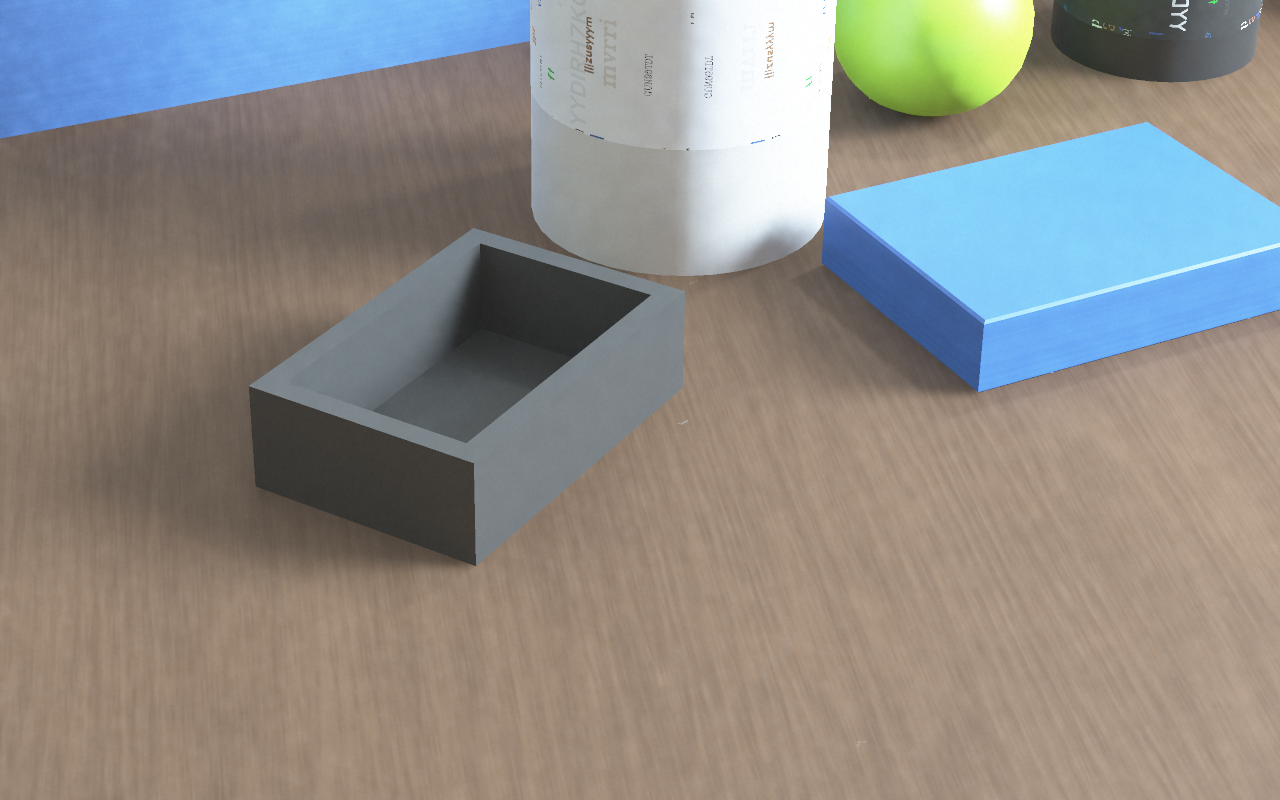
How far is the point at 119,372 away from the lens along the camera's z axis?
75.5 centimetres

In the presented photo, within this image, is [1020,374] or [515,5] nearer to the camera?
[1020,374]

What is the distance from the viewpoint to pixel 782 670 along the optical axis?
2.115 ft

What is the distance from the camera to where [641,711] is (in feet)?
2.069

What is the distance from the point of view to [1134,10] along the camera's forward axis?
914 mm

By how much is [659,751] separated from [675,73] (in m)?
0.228

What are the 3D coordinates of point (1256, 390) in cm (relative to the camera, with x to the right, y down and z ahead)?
(16.6, -0.3, 75.5)

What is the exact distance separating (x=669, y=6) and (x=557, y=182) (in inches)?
2.85

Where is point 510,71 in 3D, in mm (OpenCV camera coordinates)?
(-43, -108, 925)

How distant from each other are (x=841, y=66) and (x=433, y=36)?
0.445ft

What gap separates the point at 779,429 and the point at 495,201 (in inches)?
5.96

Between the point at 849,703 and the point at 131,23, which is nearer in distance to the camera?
the point at 849,703

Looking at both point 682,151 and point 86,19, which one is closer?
point 682,151

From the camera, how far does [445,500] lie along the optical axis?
0.674m

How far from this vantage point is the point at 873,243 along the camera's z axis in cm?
78.2

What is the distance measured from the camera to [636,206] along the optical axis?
0.796 metres

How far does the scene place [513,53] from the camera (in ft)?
3.074
